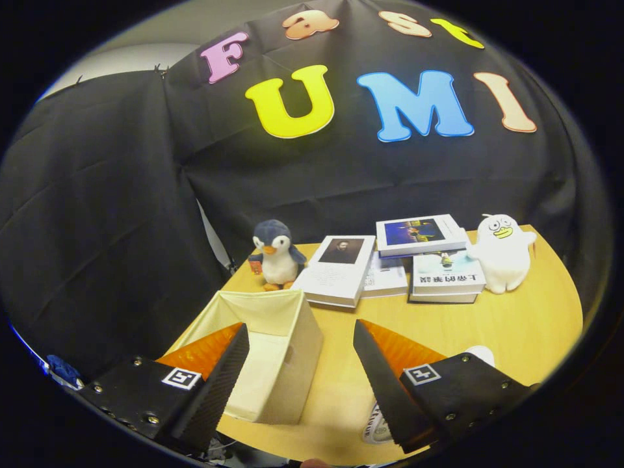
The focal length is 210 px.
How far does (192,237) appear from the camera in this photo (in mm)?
969

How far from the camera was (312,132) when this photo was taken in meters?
0.693

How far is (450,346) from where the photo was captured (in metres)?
0.291

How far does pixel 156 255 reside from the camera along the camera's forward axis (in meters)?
0.780

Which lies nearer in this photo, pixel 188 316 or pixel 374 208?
pixel 374 208

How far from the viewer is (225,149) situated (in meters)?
0.816

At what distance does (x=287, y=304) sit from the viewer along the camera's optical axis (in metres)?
0.358

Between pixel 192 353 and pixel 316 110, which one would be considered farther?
pixel 316 110

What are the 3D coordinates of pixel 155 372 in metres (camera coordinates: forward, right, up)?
(0.054, -0.069, -0.070)

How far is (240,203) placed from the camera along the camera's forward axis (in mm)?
953

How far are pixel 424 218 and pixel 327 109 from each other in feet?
1.735

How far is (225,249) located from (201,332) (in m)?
0.940

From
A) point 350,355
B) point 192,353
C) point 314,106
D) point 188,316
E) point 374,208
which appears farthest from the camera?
point 188,316

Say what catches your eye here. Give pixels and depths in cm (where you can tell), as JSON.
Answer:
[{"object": "white duck plush", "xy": [500, 252]}, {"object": "penguin plush", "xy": [275, 255], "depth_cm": 56.5}, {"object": "wooden table", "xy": [502, 325]}, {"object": "cream fabric storage box", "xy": [294, 338], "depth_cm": 26.6}, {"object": "white shoe", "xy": [479, 353]}]

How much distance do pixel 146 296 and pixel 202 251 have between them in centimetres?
41.6

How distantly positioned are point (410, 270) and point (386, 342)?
469mm

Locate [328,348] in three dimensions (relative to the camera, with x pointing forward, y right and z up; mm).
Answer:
(386, 38, -272)

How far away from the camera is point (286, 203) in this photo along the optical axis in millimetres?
882
